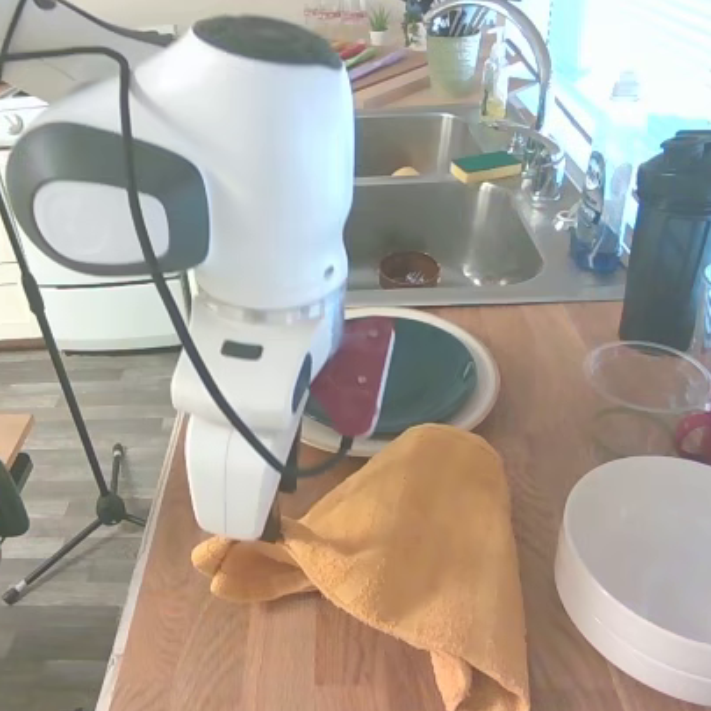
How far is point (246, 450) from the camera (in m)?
0.35
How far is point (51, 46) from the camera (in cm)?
41.8
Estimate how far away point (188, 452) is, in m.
0.36
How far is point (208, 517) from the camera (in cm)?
37.5
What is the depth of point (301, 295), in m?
0.36
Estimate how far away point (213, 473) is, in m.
0.36
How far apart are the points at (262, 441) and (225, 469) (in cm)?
2.5
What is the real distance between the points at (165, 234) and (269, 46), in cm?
9.8
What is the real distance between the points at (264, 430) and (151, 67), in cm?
18.8
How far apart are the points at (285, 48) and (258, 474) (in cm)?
20.7
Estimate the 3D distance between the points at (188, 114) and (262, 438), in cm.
16.3
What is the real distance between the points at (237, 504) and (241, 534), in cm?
2.2
